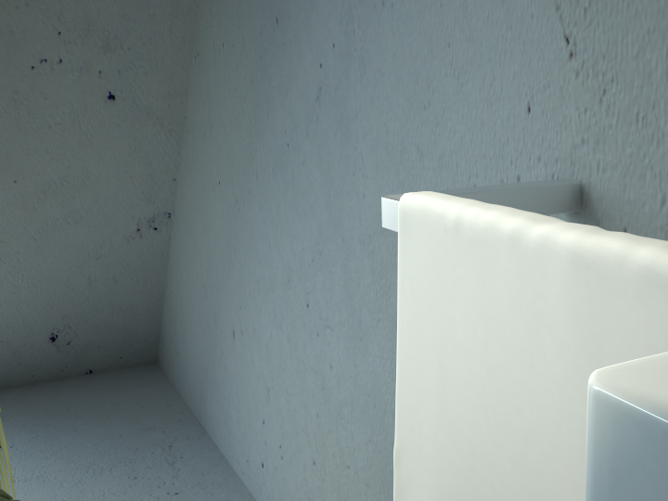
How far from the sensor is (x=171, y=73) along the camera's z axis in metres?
2.07

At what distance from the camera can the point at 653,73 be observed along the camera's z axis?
2.24 ft

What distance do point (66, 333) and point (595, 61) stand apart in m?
2.26

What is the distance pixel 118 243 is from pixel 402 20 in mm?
1592

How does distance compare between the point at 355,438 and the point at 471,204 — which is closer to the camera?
the point at 471,204

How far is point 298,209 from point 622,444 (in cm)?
132

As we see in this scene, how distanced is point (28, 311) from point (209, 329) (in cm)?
68

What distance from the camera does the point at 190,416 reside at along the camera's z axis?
247cm

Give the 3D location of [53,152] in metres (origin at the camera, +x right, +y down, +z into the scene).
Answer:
(-0.72, -0.25, 2.13)

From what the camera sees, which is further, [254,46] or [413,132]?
[254,46]

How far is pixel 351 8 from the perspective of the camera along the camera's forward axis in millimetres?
1199

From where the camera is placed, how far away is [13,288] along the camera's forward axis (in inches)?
96.0

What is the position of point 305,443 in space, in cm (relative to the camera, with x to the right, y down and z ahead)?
(-5, 37, 160)

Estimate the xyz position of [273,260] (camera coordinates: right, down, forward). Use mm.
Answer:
(-121, 19, 1654)

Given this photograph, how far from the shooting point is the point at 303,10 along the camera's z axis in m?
1.36

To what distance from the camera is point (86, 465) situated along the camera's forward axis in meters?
2.18

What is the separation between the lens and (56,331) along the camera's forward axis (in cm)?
265

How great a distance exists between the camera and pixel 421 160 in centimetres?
106

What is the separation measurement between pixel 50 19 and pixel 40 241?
72 cm

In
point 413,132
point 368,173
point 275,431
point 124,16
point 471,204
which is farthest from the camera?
point 124,16

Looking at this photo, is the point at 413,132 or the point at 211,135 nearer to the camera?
the point at 413,132

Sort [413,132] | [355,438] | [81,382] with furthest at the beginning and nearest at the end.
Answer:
[81,382] → [355,438] → [413,132]

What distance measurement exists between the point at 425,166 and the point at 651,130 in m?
0.39
